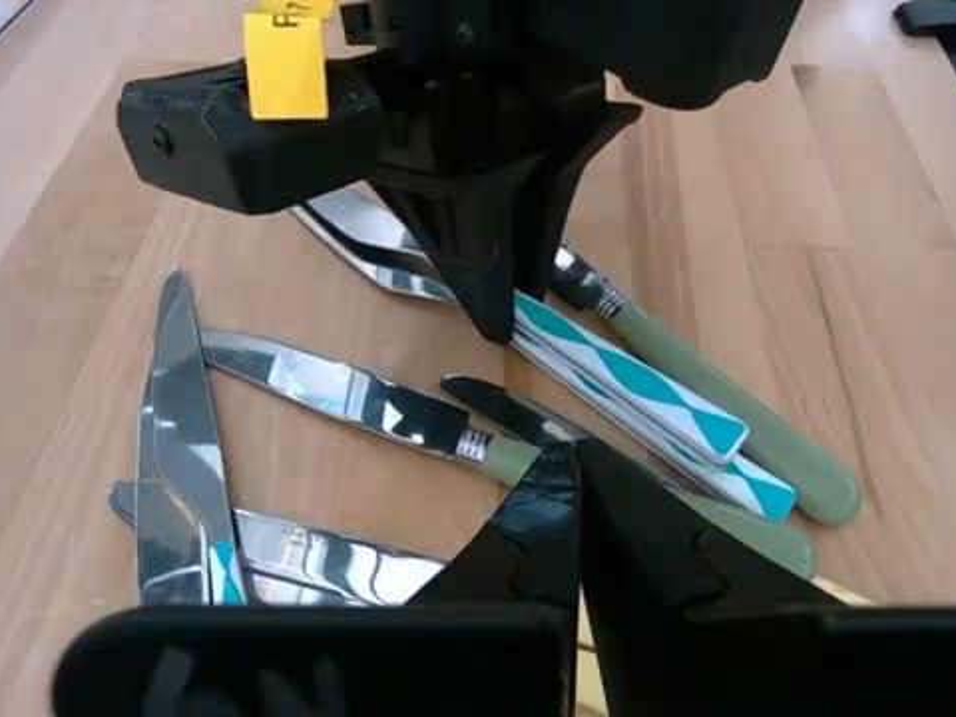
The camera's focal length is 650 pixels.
Question: Robot, is the green-handled knife located at [337, 389] under 0.07 m from your finger tips?
Answer: Nope

Question: Along the approach direction, how far is the green handle located at [779, 449] past the fingertips?
Answer: About 0.085 m

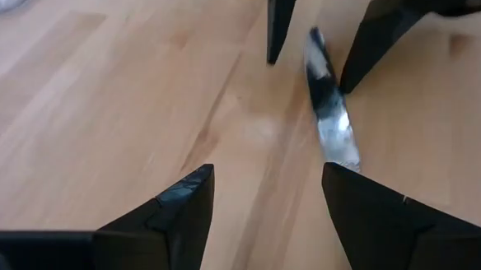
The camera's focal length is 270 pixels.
Question: Robot, is the silver blade located at [334, 128] under 0.09 m from your finger tips?
Answer: Yep

